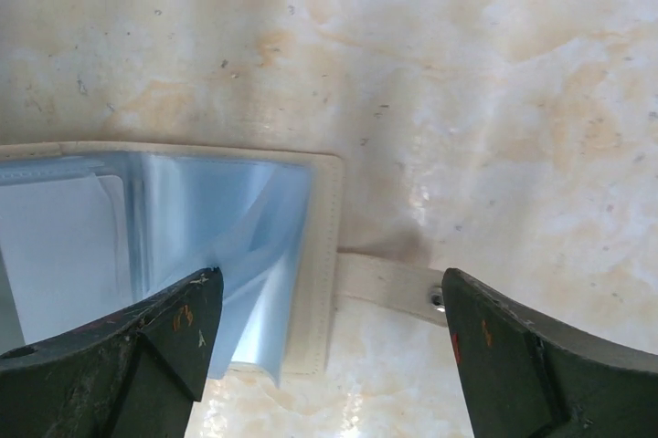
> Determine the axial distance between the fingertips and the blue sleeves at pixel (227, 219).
I'd say 2.2 centimetres.
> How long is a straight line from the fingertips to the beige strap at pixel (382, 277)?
Roughly 3.4 centimetres.
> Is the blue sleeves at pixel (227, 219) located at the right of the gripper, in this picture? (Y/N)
N
